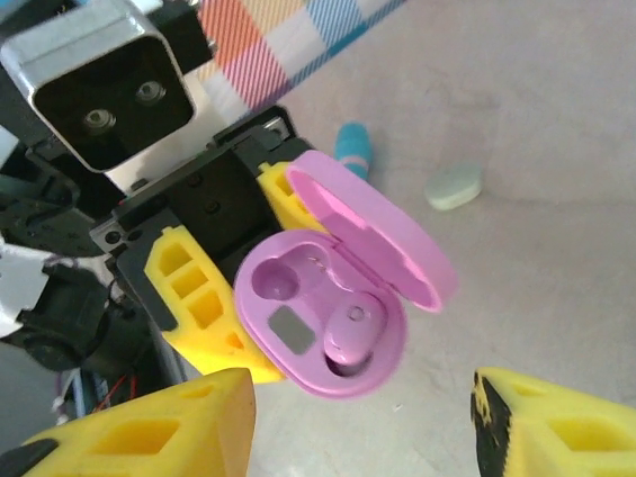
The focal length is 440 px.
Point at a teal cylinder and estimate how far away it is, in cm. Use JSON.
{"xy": [354, 146], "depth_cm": 51.8}
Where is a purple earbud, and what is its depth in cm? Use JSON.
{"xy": [351, 344], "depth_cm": 12.4}
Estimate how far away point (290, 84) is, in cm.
78.6
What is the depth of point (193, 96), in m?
0.174
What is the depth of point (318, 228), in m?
0.153
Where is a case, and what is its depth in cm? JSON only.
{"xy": [327, 330], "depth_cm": 12.6}
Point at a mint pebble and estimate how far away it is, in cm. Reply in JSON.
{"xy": [454, 186], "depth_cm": 44.4}
